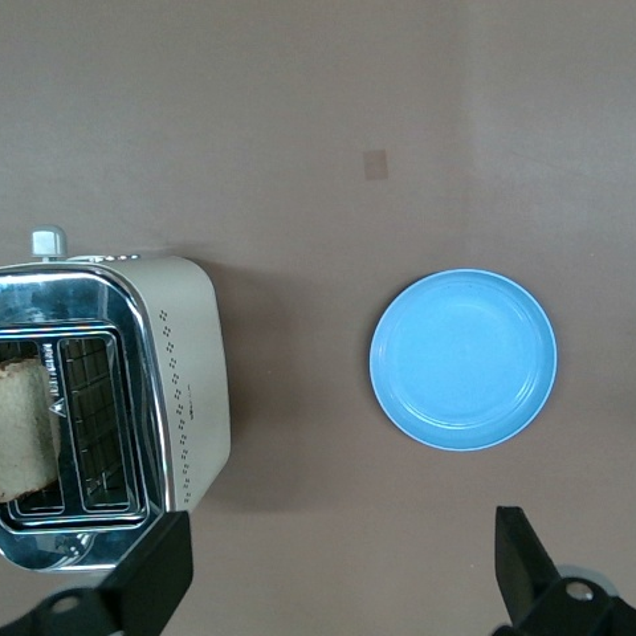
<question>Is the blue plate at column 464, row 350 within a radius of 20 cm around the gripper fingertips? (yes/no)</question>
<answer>No.</answer>
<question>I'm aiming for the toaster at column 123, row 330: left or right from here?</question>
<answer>left</answer>
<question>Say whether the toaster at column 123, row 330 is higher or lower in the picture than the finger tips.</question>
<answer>Higher.</answer>
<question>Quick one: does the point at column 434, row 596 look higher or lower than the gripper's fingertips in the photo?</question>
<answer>Lower.</answer>
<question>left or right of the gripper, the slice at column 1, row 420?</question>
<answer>left</answer>
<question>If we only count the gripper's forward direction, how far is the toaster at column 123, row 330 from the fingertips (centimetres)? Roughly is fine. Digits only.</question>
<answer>22</answer>
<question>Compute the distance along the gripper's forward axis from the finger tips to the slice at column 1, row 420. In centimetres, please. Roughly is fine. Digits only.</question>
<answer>20</answer>
